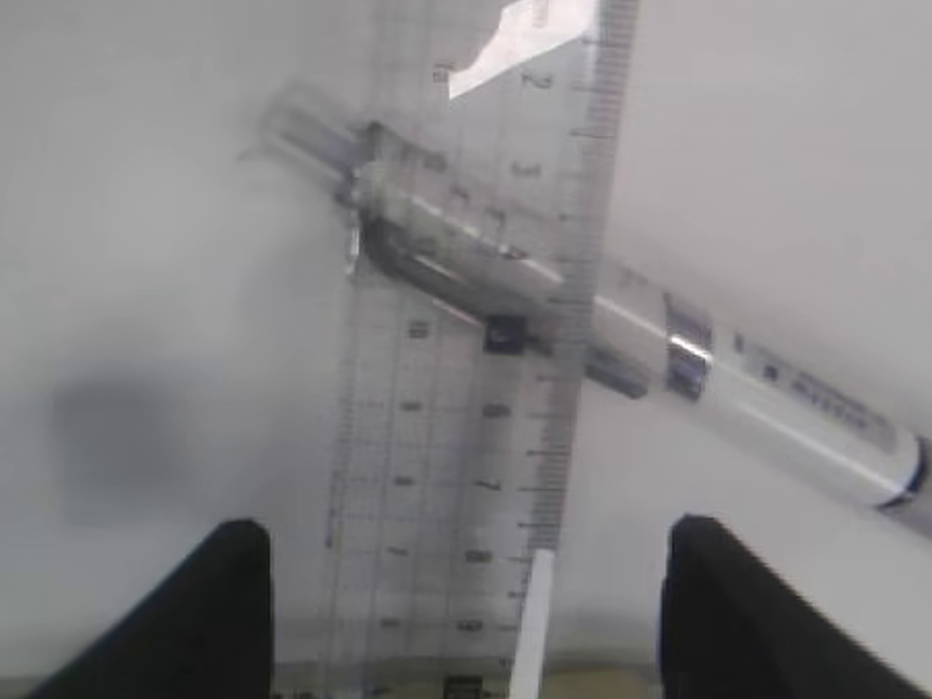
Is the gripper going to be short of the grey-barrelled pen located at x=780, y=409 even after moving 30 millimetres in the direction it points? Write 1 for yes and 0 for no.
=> 0
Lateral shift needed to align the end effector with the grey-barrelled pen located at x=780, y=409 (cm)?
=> 3.9 centimetres to the right
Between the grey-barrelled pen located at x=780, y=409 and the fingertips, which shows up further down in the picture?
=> the fingertips
